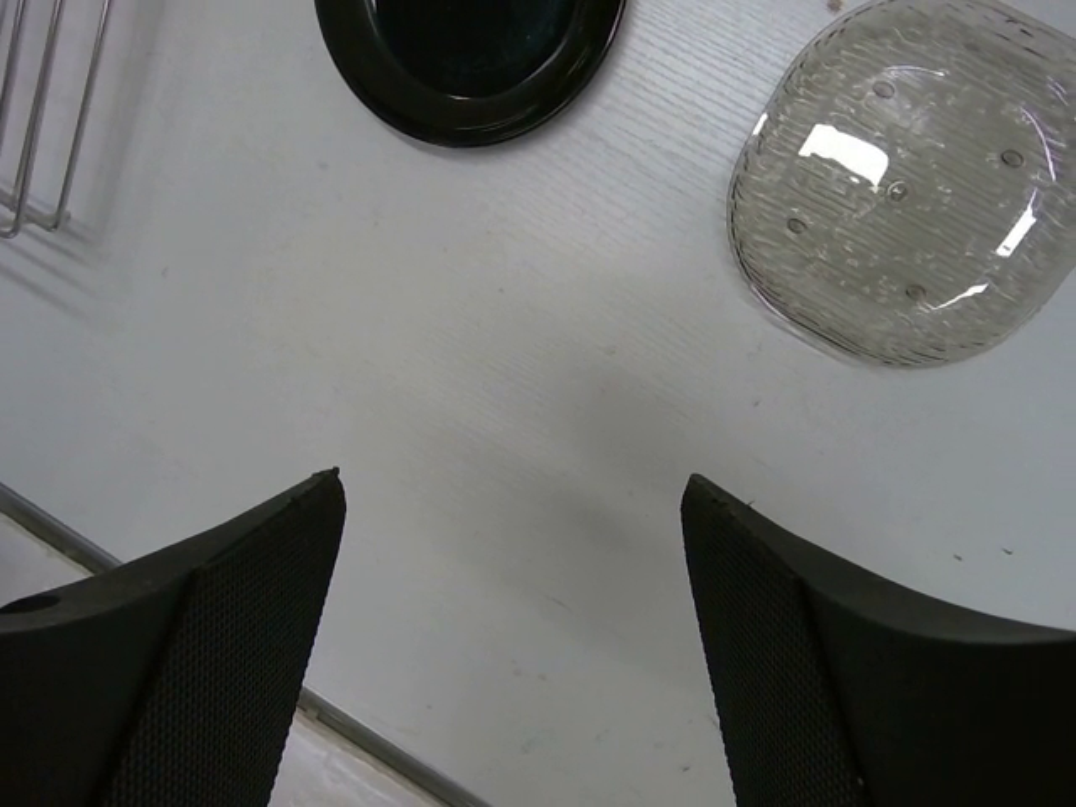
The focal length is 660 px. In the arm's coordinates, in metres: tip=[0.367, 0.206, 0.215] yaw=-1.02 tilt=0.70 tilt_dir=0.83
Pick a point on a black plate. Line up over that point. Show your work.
Black plate: pixel (454, 71)
Going straight down, the gripper lands at: (612, 363)
Offset right in the image: about -0.080 m
Offset up in the image: about 0.141 m
Image right, in the arm's axes = (cos(yaw), sin(yaw)) = (cos(-1.02), sin(-1.02)) = (0.523, -0.852)
Image up, in the arm's axes = (-sin(yaw), cos(yaw)) = (0.852, 0.523)
Move = offset right * image right + offset up * image up = -0.080 * (0.523, -0.852) + 0.141 * (0.852, 0.523) = (0.078, 0.142) m
New position = tip + move = (0.367, 0.206) + (0.078, 0.142) = (0.445, 0.348) m
Distance to move = sqrt(0.078^2 + 0.142^2) = 0.162 m
Lined up already (within 0.02 m)? 0.162 >= 0.02, so no
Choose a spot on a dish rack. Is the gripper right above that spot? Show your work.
Dish rack: pixel (36, 26)
Going straight down, the gripper lands at: (612, 363)
Offset right in the image: about -0.329 m
Offset up in the image: about 0.177 m
Image right, in the arm's axes = (cos(yaw), sin(yaw)) = (cos(-1.02), sin(-1.02)) = (0.523, -0.852)
Image up, in the arm's axes = (-sin(yaw), cos(yaw)) = (0.852, 0.523)
Move = offset right * image right + offset up * image up = -0.329 * (0.523, -0.852) + 0.177 * (0.852, 0.523) = (-0.021, 0.373) m
New position = tip + move = (0.367, 0.206) + (-0.021, 0.373) = (0.346, 0.579) m
Distance to move = sqrt((-0.021)^2 + 0.373^2) = 0.374 m
Lined up (within 0.02 m)? 0.374 >= 0.02, so no
